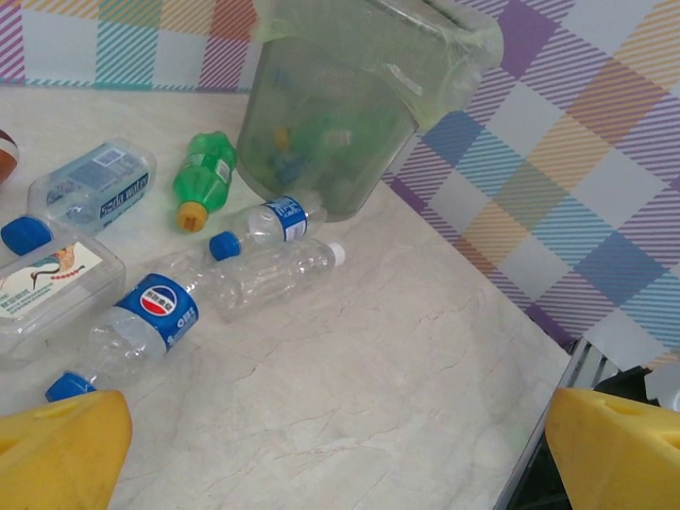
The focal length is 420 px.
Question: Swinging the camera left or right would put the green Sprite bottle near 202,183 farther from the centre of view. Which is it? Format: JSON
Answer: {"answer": "right"}

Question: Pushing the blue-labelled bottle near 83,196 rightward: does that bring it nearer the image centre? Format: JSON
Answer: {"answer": "yes"}

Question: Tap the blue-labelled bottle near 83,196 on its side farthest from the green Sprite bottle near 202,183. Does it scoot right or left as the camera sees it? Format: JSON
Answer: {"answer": "right"}

